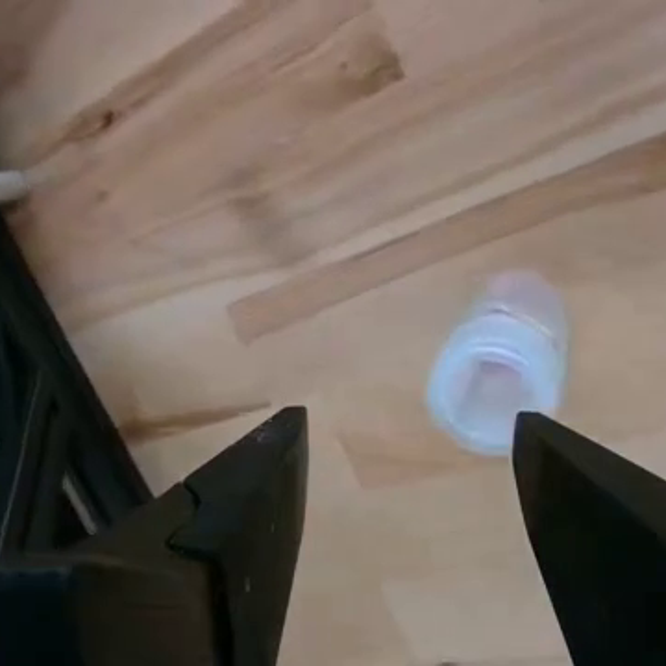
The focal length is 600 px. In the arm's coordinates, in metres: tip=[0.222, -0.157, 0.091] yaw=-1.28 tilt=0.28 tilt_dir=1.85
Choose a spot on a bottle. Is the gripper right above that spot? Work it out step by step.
Bottle: at (496, 378)
Where the gripper would land: (452, 366)
Error right in the picture ≈ 0.010 m
Error up in the picture ≈ -0.001 m
Picture right, in the arm's axes = (cos(yaw), sin(yaw)) = (cos(-1.28), sin(-1.28)) = (0.287, -0.958)
Picture up, in the arm's axes = (-sin(yaw), cos(yaw)) = (0.958, 0.287)
Move = error right × picture right + error up × picture up = 0.010 × (0.287, -0.958) + (-0.001) × (0.958, 0.287) = (0.002, -0.010) m
Target = tip + move = (0.222, -0.157) + (0.002, -0.010) = (0.224, -0.167) m
Length of the move = √(0.002² + (-0.010)²) = 0.010 m
Lined up (within 0.02 m)? 0.010 < 0.02, so yes
